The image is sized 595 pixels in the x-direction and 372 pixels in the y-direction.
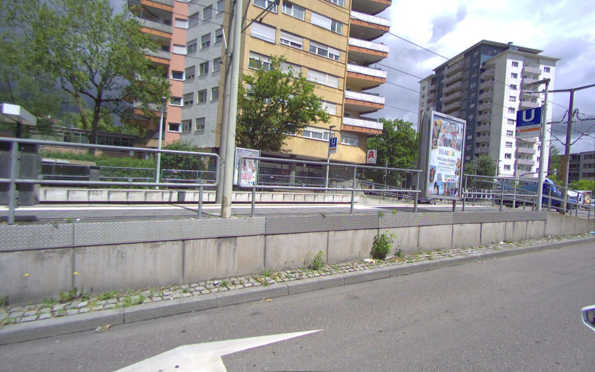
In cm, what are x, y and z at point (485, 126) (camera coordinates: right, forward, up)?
(4840, 7951, 1544)

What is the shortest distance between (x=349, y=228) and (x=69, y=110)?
39564mm

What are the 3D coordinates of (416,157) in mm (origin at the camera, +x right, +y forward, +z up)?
(2595, 6816, 660)

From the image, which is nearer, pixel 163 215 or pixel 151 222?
pixel 151 222

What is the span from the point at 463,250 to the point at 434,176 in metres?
1.73

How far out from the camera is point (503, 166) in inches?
3024

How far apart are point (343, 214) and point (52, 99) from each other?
33.7 metres

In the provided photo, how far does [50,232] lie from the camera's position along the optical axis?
3.38 m

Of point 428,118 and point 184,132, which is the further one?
point 184,132

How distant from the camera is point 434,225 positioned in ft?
22.6

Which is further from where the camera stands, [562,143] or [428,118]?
[562,143]

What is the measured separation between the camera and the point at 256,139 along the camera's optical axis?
28.5 metres

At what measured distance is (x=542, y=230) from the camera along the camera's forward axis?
381 inches

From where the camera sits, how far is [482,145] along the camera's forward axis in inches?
3125

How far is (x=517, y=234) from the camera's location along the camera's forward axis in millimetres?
8758

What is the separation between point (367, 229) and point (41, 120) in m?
36.5

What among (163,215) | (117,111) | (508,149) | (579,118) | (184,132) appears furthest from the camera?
(508,149)

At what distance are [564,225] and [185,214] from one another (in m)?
12.6

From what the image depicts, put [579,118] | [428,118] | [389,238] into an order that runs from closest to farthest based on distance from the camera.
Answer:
[389,238]
[428,118]
[579,118]

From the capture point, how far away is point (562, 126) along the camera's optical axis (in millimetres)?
24070

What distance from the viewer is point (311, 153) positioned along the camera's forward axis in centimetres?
3141

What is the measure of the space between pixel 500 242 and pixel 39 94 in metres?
36.7

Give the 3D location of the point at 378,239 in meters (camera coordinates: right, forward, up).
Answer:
(1.52, 5.88, -0.94)
